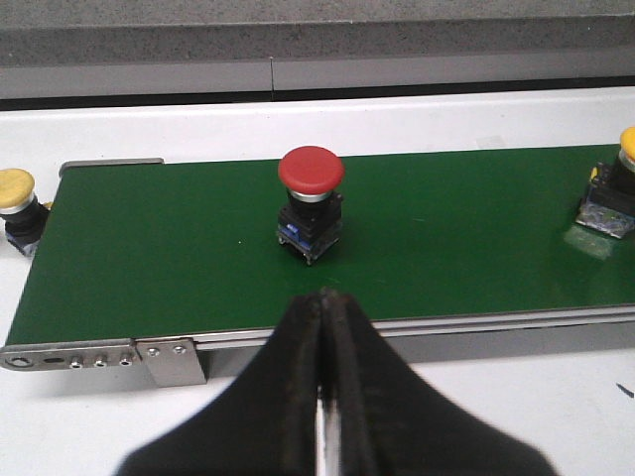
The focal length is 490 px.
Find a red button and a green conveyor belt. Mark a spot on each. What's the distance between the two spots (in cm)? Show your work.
Red button: pixel (312, 171), depth ~ 28.0 cm
Green conveyor belt: pixel (155, 250), depth ~ 33.2 cm
Offset in the image plane ~ 11.8 cm
Depth offset = 33.2 - 28.0 = 5.2 cm
Distance = sqrt(offset in the image plane**2 + depth offset**2) = sqrt(11.8**2 + 5.2**2) = 12.9 cm
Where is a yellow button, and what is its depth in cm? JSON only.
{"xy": [16, 180], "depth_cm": 36.2}
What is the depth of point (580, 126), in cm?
52.7
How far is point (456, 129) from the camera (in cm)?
51.9
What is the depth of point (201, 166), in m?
0.385
